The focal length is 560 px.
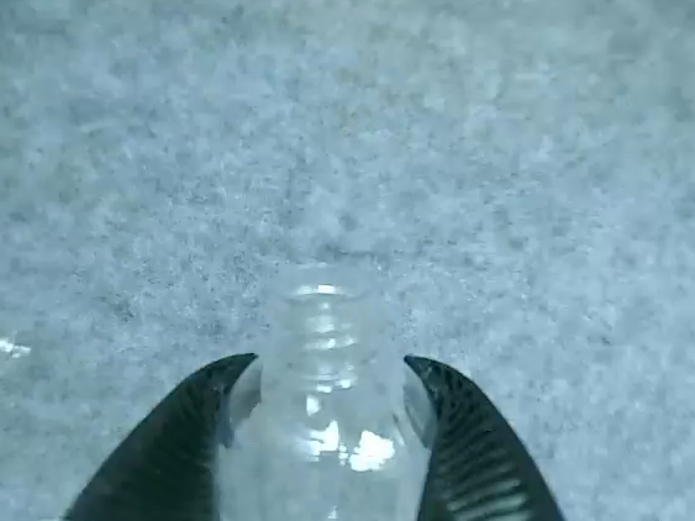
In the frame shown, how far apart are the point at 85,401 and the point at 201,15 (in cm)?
12.8

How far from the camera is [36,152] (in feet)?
0.538

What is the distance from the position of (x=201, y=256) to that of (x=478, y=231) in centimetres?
8.8

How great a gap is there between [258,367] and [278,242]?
0.204ft

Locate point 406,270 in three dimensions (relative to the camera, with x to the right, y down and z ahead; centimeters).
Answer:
(1.9, 0.3, 18.0)

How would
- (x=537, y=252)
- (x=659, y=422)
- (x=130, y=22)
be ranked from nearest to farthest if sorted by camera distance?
(x=130, y=22) → (x=537, y=252) → (x=659, y=422)

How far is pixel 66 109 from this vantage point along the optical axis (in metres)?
0.161

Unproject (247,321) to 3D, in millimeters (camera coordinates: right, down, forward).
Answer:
(-33, 20, 182)

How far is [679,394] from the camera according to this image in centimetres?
19.8

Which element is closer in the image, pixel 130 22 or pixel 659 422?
pixel 130 22

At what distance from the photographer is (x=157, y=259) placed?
6.87 inches

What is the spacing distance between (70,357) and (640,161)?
0.192m

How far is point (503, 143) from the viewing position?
0.171m

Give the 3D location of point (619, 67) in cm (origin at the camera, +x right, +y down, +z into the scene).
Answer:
(8.1, -5.8, 16.7)

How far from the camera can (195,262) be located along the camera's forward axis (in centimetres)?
17.5

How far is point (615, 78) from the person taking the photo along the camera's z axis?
16.8 cm

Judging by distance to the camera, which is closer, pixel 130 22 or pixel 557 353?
pixel 130 22

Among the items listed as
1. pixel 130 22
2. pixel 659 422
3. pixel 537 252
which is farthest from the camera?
pixel 659 422

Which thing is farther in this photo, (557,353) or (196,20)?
(557,353)

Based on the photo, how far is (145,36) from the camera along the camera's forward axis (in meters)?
0.157

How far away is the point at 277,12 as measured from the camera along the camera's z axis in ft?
0.517

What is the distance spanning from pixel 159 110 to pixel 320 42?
0.165ft

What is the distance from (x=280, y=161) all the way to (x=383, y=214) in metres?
0.035
